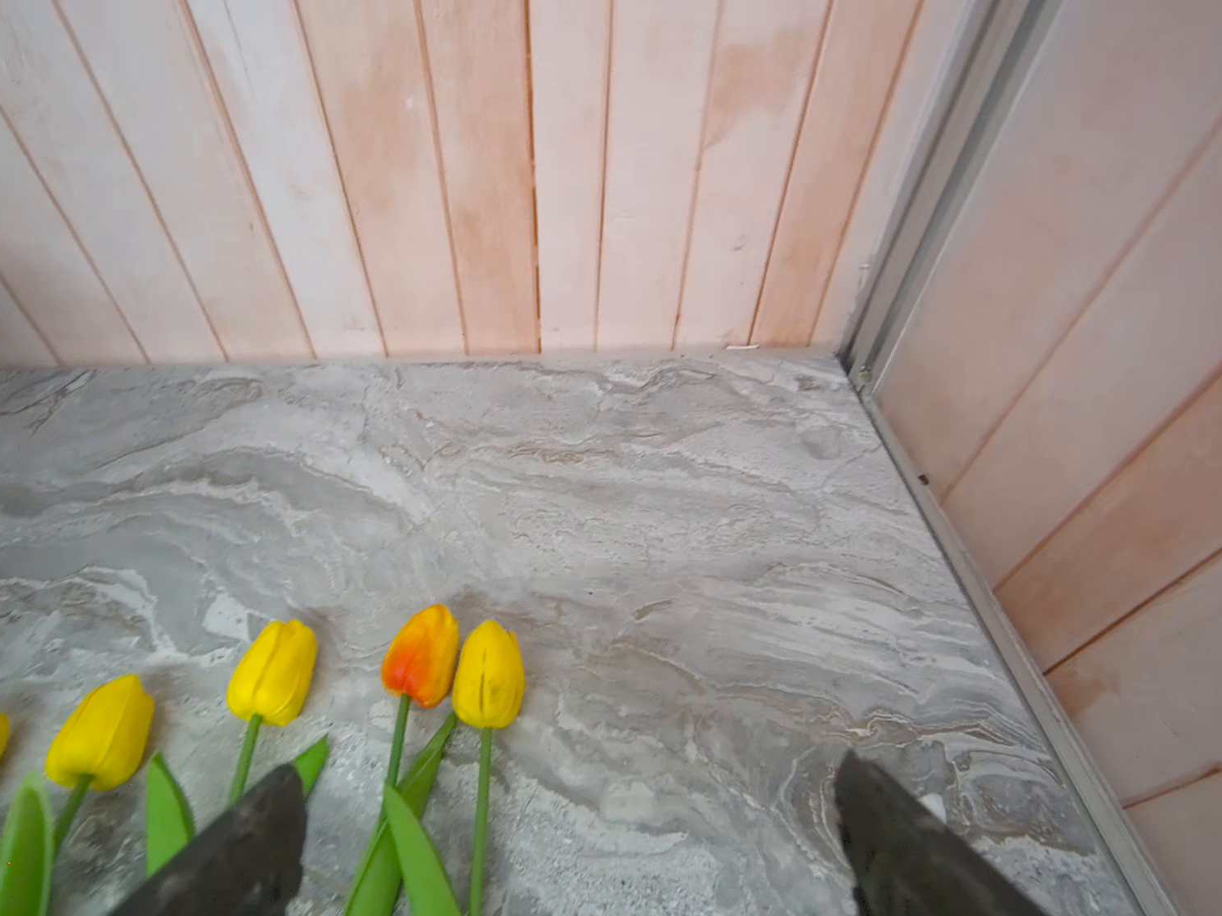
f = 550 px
Not the length, the width: how wide is the yellow tulip @ [487, 692]? A rough figure will do. -> 3 cm
Please compute the straight-line distance between the yellow tulip @ [487, 692] and the yellow flower @ [100, 743]. A rough figure will do. -> 17 cm
